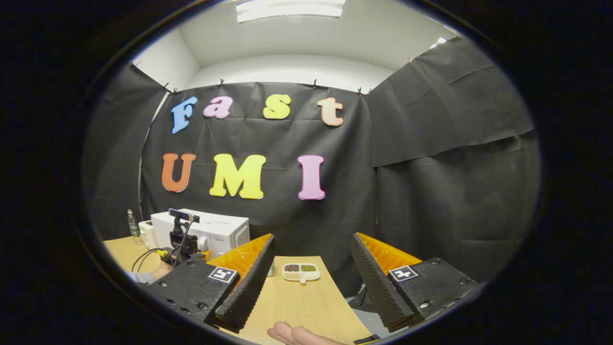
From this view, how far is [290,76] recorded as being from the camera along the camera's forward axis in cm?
123.1

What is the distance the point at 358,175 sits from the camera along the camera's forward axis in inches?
39.37

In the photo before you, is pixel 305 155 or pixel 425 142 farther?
pixel 305 155

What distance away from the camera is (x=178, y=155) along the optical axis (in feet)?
2.619

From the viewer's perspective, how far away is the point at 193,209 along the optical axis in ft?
2.599

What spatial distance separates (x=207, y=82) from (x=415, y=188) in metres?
2.033

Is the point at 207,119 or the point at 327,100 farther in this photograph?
the point at 327,100

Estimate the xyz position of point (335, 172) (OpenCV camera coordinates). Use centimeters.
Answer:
(18.3, -2.5, 100.1)

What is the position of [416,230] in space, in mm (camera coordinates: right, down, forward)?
(543, 309, 586)

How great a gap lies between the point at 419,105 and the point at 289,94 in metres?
0.948

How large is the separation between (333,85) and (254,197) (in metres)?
1.277

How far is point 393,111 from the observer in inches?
31.79

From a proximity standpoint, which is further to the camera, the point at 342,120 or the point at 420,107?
the point at 342,120

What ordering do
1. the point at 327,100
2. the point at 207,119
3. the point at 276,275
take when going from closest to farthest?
1. the point at 276,275
2. the point at 207,119
3. the point at 327,100

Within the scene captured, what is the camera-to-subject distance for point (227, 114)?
3.128 feet

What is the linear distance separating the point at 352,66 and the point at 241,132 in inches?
63.92

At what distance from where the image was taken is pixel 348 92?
3.794 ft

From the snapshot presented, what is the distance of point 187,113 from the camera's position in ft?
2.808

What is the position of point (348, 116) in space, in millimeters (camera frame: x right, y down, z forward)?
(314, -519, 1083)

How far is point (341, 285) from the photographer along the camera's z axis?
873 mm

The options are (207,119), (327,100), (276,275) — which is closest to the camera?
(276,275)

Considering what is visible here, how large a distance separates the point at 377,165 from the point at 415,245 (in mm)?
628

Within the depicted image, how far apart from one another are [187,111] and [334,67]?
1.616 metres
